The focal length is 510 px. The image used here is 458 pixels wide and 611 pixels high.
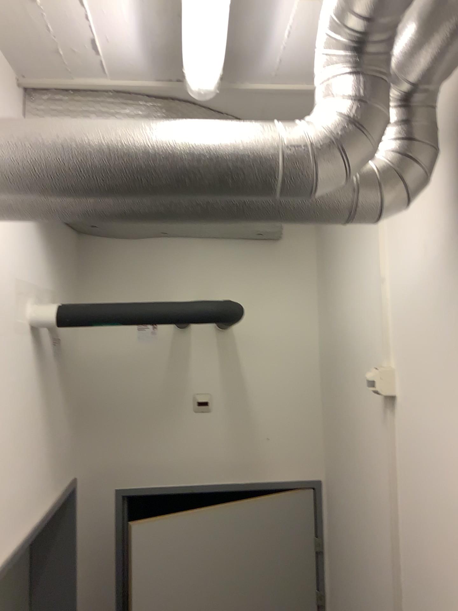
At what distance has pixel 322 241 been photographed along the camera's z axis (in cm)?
241

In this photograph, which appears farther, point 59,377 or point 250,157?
point 59,377

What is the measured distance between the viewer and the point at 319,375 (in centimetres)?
249

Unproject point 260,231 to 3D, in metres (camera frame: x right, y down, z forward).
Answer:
(0.16, -0.34, 2.57)

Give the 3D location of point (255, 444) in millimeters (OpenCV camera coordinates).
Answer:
(134, 715, 2504)

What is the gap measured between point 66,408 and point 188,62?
5.41 ft

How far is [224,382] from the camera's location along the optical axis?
2508mm

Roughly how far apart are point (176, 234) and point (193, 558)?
57.8 inches

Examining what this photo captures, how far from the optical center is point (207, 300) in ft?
7.74

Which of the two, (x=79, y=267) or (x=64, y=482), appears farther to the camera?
(x=79, y=267)

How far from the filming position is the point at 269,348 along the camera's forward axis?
101 inches

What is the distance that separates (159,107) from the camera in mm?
1720

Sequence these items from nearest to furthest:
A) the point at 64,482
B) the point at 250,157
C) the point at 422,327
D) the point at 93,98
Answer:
the point at 250,157 → the point at 422,327 → the point at 93,98 → the point at 64,482

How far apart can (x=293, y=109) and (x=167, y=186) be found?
43.2 inches

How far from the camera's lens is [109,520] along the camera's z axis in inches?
94.2

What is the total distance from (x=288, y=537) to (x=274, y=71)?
6.59ft

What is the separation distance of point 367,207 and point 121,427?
5.70 feet

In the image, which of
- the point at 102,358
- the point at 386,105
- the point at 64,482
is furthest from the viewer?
the point at 102,358

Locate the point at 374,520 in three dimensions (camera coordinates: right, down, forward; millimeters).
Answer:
(503, 760, 1744)

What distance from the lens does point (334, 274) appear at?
2.25 metres

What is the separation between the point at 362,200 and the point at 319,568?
2027 mm

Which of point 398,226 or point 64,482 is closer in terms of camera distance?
point 398,226

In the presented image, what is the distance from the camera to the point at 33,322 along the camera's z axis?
1.74 m
